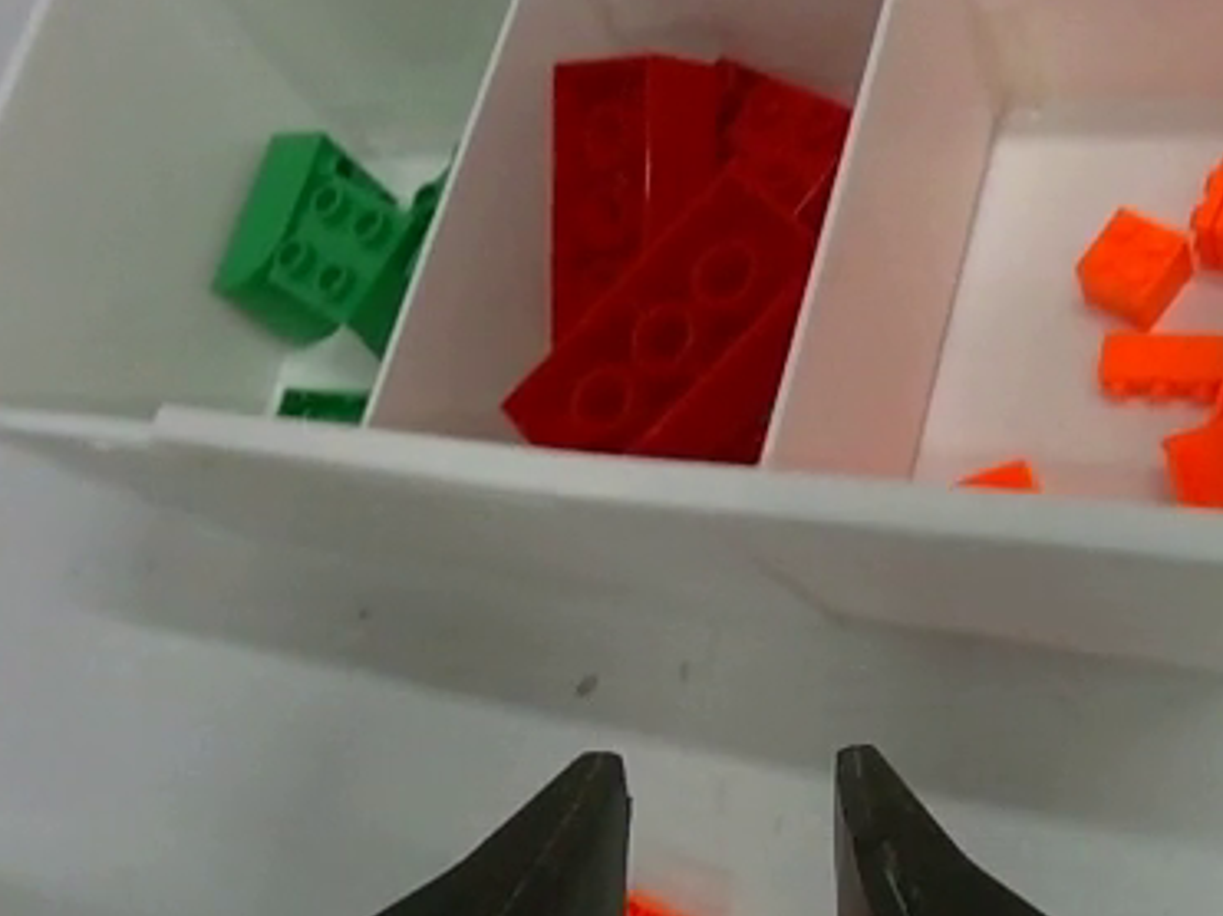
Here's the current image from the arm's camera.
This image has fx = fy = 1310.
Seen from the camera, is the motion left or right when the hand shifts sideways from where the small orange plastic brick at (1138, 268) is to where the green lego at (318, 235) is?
left
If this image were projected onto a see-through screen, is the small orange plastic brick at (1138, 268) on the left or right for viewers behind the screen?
left
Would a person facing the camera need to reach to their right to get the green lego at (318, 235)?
yes
